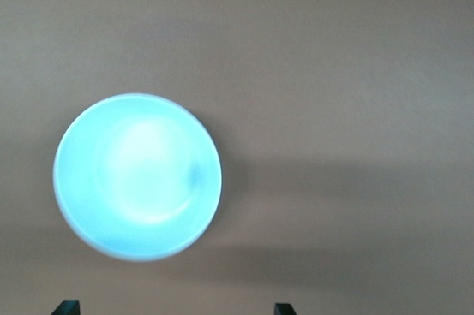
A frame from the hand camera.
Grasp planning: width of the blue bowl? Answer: Around 11.8 centimetres, I'd say.
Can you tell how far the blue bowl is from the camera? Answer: It's 27.5 centimetres away.
